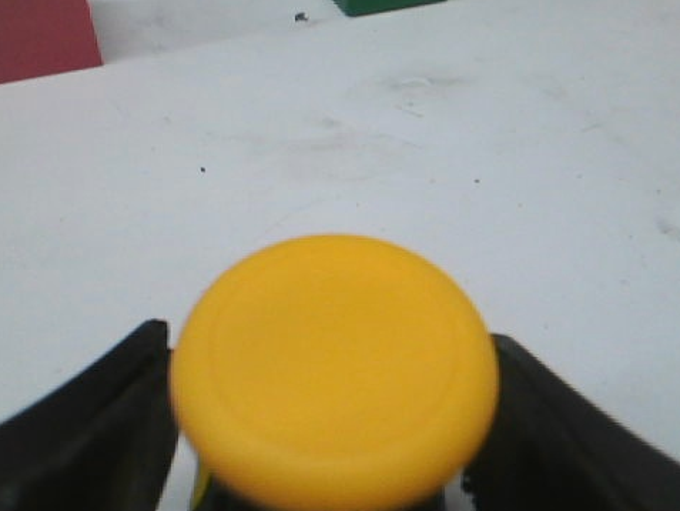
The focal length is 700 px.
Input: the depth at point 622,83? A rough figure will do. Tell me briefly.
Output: I'd say 264 mm.
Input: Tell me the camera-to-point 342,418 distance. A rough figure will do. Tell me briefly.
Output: I'd say 73 mm.
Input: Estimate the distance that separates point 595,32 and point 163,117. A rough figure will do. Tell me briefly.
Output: Approximately 183 mm.
